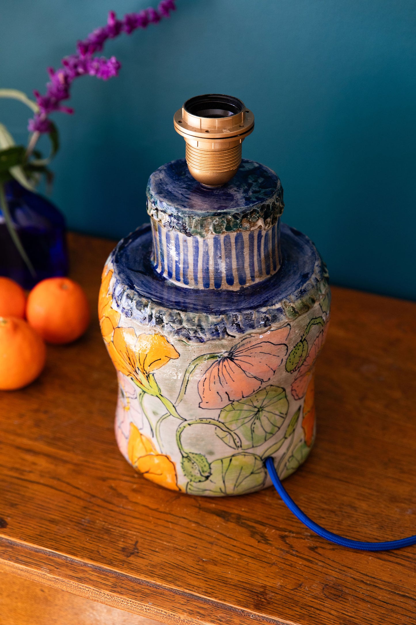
**Question:** Between the orange fruit @ (58, 310) and the hand-painted pottery lamp, what's closest to the camera?
**Answer:** The hand-painted pottery lamp.

**Question:** Judging by the image, how wide do you think the orange fruit @ (58, 310) is?
**Answer:** Roughly 0.061 meters.

**Question:** Would the hand-painted pottery lamp go between two walls 0.3 meters apart? Reply YES or NO.
**Answer:** YES.

**Question:** What is the length of the hand-painted pottery lamp at its widest or tallest, whichever is longer?
**Answer:** Roughly 0.284 meters.

